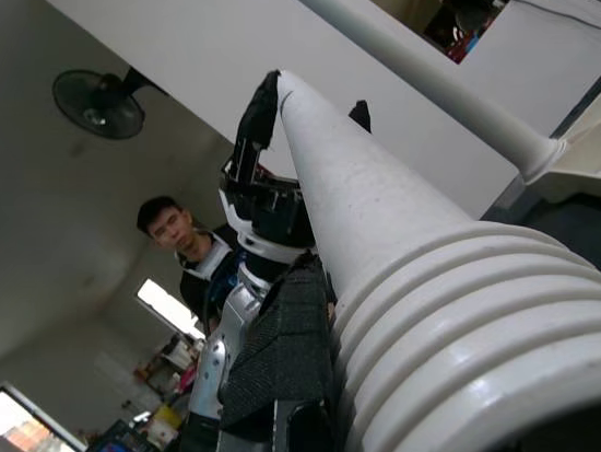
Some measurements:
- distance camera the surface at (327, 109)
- Roughly 0.218 m.
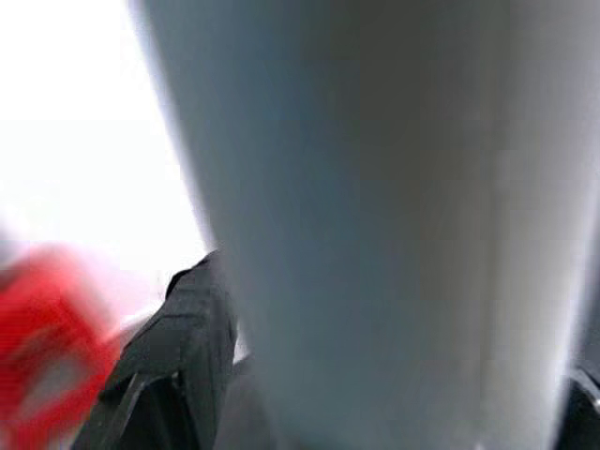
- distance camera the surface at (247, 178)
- Roughly 0.051 m.
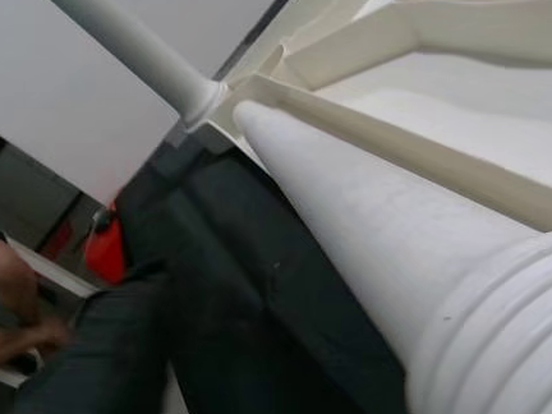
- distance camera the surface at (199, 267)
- Roughly 0.336 m.
